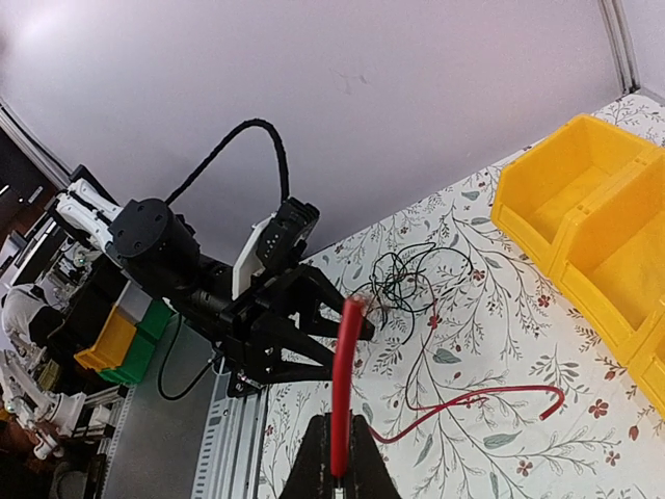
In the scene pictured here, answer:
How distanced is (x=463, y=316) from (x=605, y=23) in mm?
536

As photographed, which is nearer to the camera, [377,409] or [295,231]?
[295,231]

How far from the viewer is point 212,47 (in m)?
0.461

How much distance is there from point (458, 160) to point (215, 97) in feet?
1.380

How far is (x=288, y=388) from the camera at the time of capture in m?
0.452

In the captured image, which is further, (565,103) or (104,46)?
(565,103)

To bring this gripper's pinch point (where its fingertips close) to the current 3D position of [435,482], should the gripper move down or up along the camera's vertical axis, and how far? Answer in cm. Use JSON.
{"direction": "down", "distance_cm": 15.8}

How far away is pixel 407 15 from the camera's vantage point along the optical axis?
426 mm

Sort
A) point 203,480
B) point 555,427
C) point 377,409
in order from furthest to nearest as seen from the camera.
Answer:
point 203,480
point 377,409
point 555,427

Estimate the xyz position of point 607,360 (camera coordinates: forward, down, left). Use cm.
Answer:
(23.6, 9.9, -24.0)

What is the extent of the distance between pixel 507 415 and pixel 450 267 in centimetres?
20.4

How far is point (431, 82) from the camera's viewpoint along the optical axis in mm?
491

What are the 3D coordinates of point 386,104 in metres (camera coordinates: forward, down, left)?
(0.521, -0.223, -0.081)

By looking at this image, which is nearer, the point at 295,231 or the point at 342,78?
the point at 295,231

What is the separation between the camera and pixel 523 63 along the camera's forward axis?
455 millimetres

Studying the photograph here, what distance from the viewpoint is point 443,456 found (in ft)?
0.902

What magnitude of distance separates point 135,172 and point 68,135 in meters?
0.174

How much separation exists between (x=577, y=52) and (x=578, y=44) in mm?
15

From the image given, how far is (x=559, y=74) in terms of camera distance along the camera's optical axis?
1.494 feet

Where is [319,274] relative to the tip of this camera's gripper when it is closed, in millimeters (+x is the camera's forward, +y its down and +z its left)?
(217, -28, 14)

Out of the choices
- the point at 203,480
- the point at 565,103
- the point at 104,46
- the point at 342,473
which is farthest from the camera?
the point at 565,103

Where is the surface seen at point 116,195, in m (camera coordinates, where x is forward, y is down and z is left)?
(0.639, -0.107, 0.452)

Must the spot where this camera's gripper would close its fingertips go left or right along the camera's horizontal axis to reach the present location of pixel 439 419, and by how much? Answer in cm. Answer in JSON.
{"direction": "right", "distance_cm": 10.0}

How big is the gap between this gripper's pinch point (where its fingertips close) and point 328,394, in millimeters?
336

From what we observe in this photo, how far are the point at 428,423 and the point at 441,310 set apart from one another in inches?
5.29

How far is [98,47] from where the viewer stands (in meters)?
0.440

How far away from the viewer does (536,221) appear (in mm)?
382
